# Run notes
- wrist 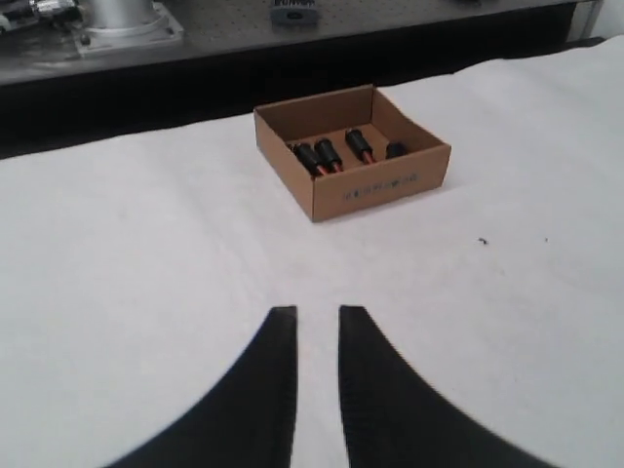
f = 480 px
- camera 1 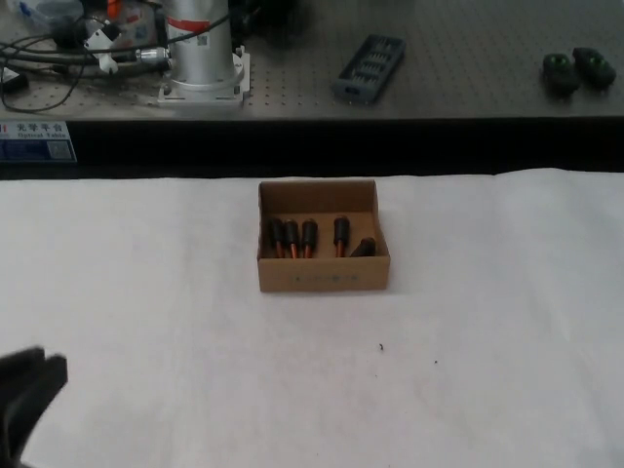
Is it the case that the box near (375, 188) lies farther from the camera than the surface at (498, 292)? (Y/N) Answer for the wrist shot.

Y

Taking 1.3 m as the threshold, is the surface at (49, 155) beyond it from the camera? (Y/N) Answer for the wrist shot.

N

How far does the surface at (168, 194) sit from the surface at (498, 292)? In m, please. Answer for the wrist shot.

Going straight from the surface at (498, 292) to the surface at (168, 194) covers 0.313 m.

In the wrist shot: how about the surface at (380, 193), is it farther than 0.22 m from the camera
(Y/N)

Y

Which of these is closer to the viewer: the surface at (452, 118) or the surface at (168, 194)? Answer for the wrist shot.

For the surface at (452, 118) versus the surface at (168, 194), closer to the camera is the surface at (168, 194).

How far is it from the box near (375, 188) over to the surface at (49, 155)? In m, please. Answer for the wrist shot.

The direct distance between the box near (375, 188) and the surface at (49, 155) works out to 0.347 m.

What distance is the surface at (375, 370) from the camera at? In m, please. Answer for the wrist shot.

The photo places the surface at (375, 370) at a depth of 0.085 m.

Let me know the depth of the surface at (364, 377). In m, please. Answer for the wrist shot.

The camera sees the surface at (364, 377) at a depth of 0.084 m.

